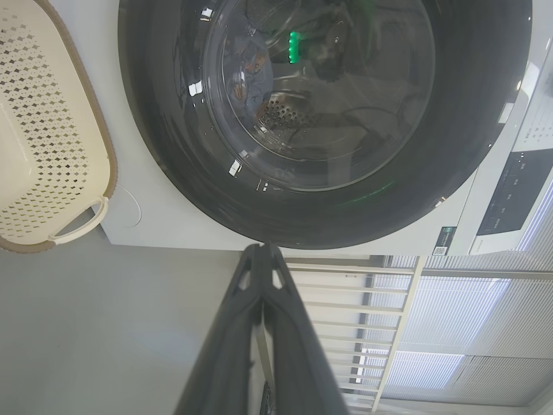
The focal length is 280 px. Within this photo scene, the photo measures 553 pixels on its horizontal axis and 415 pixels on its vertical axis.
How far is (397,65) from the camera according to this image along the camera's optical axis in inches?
13.99

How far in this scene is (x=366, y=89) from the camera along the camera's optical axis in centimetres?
38.6

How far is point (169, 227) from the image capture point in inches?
21.15

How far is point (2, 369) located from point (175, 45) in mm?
518

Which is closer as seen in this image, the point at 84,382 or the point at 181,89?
the point at 181,89

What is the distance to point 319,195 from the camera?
0.43m

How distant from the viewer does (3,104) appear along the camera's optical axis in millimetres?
388

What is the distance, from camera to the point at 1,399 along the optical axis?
0.38 m

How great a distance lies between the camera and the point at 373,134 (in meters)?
0.40

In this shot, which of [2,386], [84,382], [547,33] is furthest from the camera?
[84,382]

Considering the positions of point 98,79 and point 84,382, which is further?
point 84,382

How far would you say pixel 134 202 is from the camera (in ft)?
1.68

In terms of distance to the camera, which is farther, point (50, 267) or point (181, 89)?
point (50, 267)

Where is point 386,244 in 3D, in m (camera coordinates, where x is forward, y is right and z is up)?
(0.501, 0.192, -0.065)

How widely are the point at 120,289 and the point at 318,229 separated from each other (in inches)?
19.98

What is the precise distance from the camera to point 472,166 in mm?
360

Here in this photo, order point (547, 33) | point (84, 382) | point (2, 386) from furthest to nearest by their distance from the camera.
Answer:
point (84, 382), point (2, 386), point (547, 33)

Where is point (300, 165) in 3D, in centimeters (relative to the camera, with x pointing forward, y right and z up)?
(44.5, 3.8, 6.6)

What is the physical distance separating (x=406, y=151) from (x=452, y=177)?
6.7cm

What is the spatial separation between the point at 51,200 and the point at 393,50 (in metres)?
0.53

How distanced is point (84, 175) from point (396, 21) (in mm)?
494

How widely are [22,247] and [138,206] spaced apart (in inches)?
8.70

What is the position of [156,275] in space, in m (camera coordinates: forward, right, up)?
(0.813, -0.345, -0.198)
